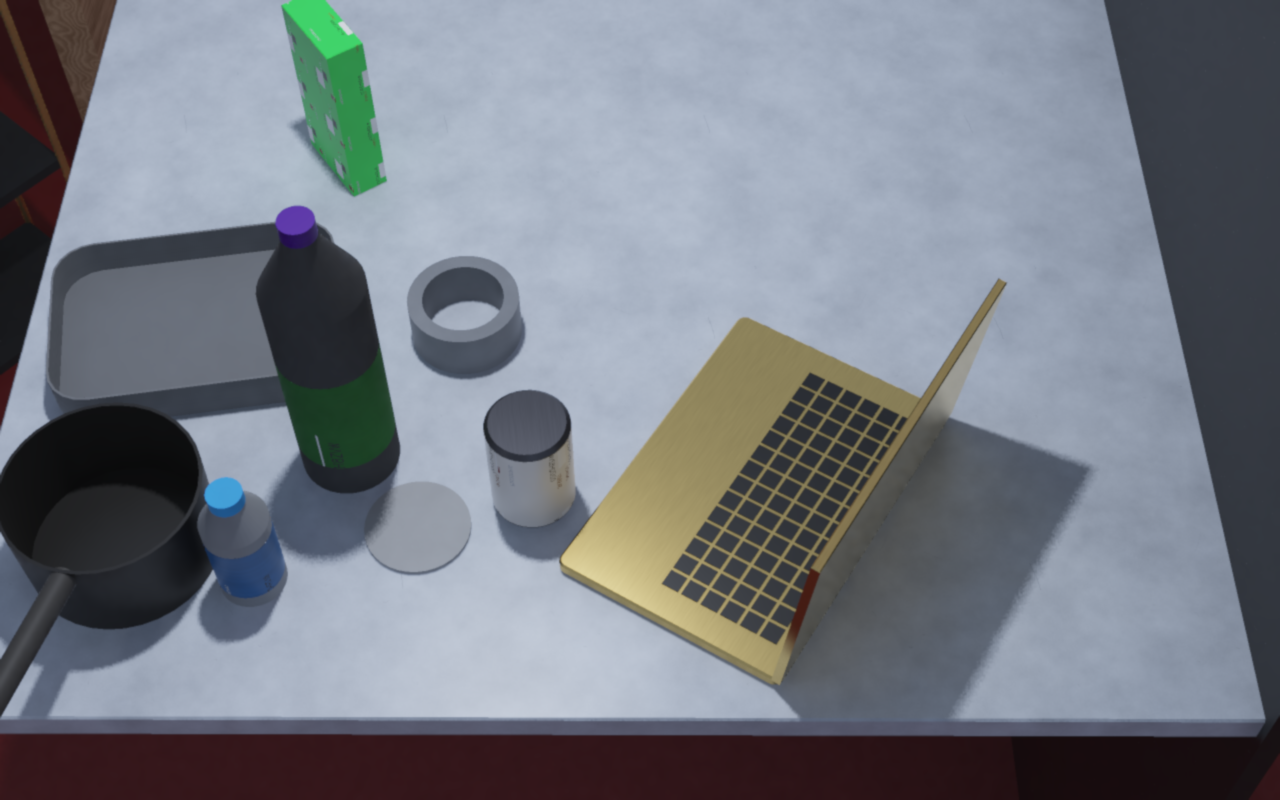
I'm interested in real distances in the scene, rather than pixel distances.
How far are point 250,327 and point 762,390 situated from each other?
0.489 m

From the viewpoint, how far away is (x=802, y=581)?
1.487 metres

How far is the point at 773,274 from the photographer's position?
170.5 cm

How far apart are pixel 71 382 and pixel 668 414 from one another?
0.555m

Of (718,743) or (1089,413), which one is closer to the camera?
(1089,413)

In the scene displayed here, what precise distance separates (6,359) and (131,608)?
59.21 inches

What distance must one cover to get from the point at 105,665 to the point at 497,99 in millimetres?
727

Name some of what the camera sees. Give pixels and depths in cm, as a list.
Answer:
- tray (164, 322): 167.0 cm
- bottle (241, 544): 141.6 cm

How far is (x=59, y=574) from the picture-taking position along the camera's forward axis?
4.593 feet

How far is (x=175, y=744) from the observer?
2436 mm

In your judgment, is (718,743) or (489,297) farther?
(718,743)

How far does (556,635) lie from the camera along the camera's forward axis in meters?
1.472

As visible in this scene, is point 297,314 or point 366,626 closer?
point 297,314

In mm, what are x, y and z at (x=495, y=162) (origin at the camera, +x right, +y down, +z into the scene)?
(-148, -243, 1796)

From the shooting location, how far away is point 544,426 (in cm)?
146.4

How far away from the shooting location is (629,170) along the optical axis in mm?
1788

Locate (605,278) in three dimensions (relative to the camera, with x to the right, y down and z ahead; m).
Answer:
(-0.033, -0.118, 1.704)

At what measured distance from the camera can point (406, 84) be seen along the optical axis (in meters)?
1.865
